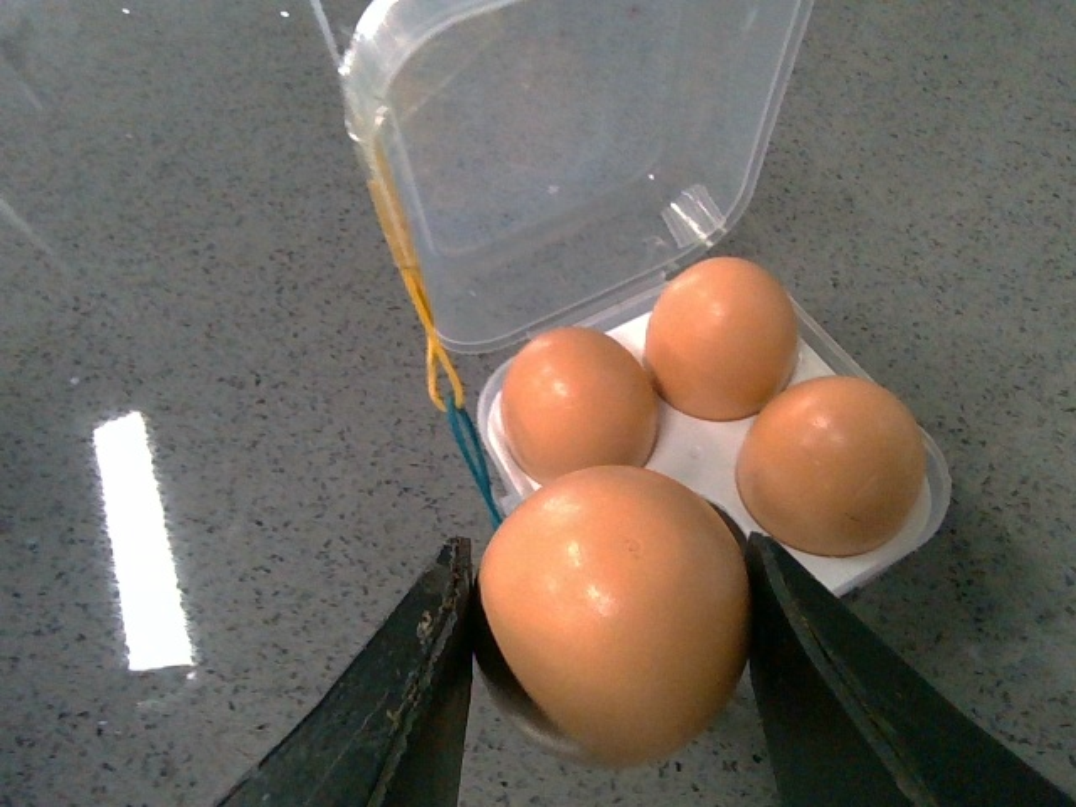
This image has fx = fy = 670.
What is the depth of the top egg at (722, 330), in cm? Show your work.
Physical span ≈ 4.4 cm
Opposite edges: (722, 258), (722, 419)
Apparent span = 419 - 258 = 161 px
Depth = focal length × physical span / apparent span = 670 × 4.4 / 161 = 18.3 cm
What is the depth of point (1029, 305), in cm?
23.5
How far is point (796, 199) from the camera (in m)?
0.278
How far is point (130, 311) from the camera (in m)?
0.275
